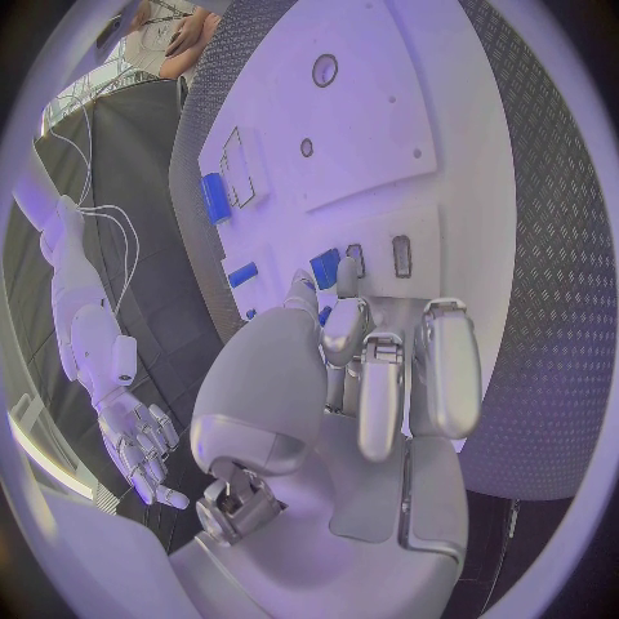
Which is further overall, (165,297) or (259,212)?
(165,297)

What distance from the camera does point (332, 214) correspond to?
0.438 ft

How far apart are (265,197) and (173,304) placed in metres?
1.025

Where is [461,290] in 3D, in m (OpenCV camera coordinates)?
(0.100, -0.011, 0.092)

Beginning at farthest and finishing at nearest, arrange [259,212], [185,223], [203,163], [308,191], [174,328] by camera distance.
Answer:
[174,328]
[185,223]
[203,163]
[259,212]
[308,191]

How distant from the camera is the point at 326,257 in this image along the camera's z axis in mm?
128

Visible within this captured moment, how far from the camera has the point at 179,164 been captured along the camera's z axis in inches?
12.03

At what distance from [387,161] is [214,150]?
0.824ft

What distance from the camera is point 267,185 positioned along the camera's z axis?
160mm

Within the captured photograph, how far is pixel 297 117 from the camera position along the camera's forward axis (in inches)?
4.23

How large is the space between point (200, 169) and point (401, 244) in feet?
1.117

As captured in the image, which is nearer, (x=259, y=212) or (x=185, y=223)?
(x=259, y=212)

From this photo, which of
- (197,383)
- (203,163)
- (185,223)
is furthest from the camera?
(197,383)

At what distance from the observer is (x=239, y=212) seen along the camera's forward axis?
21.4cm

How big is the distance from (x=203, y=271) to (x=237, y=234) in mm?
305

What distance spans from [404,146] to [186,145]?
1.406ft

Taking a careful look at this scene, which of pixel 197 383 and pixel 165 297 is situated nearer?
pixel 165 297

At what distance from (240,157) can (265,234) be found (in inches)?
3.01

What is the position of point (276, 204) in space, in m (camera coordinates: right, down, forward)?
(-0.037, -0.089, 0.166)

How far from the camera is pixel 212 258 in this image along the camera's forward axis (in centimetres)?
36.5

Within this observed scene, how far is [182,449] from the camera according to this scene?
75.8 centimetres

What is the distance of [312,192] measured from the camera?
5.09 inches

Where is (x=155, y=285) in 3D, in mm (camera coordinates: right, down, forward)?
(-866, -113, 729)
